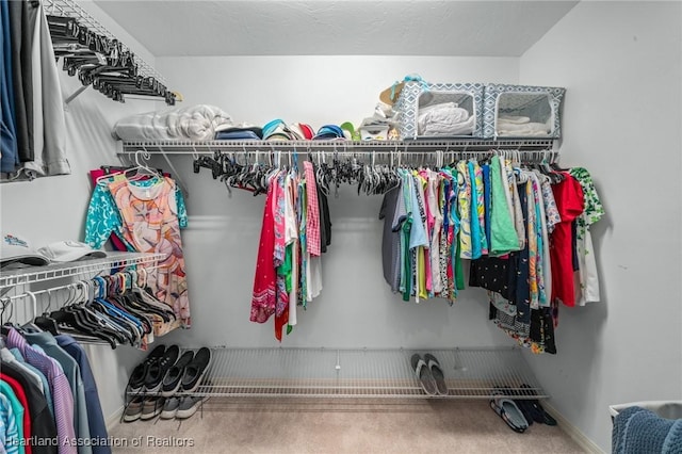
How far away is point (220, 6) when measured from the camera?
5.05ft

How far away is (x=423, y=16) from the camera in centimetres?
161

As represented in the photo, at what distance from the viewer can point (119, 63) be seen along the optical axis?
113 cm

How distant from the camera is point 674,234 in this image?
109cm

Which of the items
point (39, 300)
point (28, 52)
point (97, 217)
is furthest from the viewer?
point (97, 217)

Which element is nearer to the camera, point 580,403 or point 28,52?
point 28,52

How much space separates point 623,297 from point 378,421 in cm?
154

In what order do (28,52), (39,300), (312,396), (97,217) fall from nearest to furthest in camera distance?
(28,52), (39,300), (97,217), (312,396)

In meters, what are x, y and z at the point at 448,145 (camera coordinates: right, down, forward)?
(0.69, -0.53, 1.62)

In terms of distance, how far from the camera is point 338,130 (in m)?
1.67

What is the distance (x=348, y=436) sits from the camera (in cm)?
152

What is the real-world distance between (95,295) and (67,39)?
1057 millimetres

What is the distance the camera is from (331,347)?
2.02 m

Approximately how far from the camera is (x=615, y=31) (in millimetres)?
1301

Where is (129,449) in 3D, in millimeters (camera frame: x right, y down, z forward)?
(-1221, 1283, 1447)

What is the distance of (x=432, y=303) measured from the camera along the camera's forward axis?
2.02m

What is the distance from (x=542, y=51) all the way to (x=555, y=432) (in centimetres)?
253

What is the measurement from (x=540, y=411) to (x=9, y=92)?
294cm

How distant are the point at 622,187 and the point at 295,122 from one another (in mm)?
2037

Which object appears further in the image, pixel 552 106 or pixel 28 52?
pixel 552 106

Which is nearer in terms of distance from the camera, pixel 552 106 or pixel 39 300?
pixel 39 300

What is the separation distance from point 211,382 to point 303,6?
2.64 m

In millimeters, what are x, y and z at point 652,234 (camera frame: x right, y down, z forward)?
(1437, 37, 1156)
